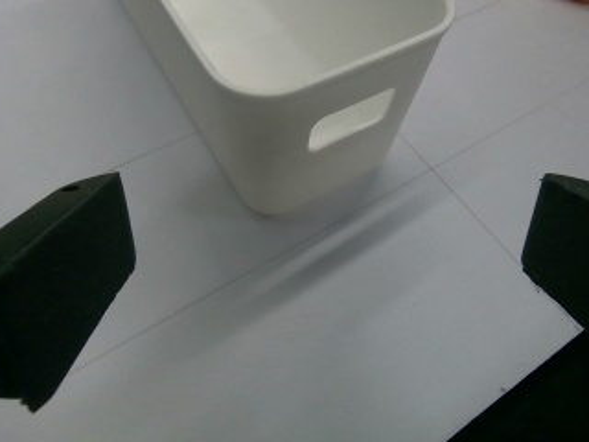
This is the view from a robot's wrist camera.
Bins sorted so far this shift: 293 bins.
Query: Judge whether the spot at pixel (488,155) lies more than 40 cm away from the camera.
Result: No.
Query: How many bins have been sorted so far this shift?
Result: 293 bins
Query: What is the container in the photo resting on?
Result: The container is resting on a flat, whitish surface marked with thin lines.
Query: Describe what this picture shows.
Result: A white plastic bin with a slot-shaped hole in its side stands on a pale, lined surface, with dark gripper fingers at the left and right edges.
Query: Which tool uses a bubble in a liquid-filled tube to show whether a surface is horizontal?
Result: A spirit level uses a bubble in a tube to show whether a surface is horizontal.
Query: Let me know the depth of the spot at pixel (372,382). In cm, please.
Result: ~17.3 cm.
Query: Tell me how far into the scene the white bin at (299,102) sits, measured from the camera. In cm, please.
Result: ~13.0 cm.
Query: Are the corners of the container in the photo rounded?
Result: Yes, the container's corners are rounded.
